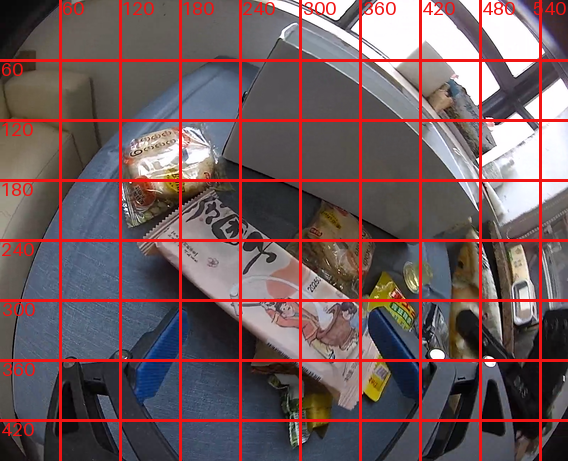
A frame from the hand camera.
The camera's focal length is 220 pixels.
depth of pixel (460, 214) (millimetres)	199
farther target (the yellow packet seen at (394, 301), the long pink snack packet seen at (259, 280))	yellow packet
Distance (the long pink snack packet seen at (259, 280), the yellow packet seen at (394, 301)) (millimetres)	160
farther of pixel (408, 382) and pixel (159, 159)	pixel (159, 159)
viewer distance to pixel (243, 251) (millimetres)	139
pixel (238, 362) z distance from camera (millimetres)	140
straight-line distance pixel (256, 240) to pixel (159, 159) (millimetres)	102
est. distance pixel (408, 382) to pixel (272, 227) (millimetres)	160
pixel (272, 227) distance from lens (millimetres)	193
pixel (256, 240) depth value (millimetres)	143
